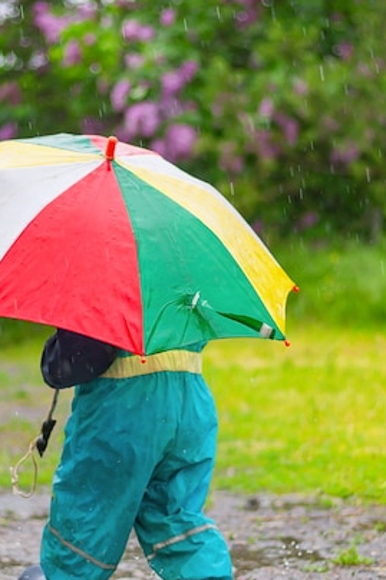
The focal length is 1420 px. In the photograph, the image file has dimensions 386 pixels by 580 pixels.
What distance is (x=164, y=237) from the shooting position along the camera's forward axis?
3.59 metres

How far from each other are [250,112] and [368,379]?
3507 mm

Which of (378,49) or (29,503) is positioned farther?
(378,49)

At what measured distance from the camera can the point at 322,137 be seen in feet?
37.6

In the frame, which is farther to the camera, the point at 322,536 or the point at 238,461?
the point at 238,461

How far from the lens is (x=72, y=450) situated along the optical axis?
384 centimetres

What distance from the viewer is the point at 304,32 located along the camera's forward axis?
11.5 metres

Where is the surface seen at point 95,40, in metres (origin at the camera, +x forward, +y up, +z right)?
(11.22, 1.95, -0.77)

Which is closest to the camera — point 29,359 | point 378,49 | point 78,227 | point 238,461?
point 78,227

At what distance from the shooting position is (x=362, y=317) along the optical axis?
1067cm

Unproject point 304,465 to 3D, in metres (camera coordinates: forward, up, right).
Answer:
(6.33, -0.78, 0.50)

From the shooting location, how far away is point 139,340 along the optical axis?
3345 mm

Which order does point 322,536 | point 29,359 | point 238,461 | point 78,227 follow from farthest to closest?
point 29,359
point 238,461
point 322,536
point 78,227

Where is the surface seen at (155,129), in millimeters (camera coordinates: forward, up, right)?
(11169, 1250, -292)

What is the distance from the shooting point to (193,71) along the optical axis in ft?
37.0

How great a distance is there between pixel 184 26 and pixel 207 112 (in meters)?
0.74

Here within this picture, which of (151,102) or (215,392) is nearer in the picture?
(215,392)

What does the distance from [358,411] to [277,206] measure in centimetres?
456

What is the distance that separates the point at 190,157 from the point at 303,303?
1.47m

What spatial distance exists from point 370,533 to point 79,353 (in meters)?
1.93

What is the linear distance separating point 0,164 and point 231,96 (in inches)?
296

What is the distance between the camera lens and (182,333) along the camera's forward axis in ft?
11.3

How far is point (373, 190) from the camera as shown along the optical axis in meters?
11.6
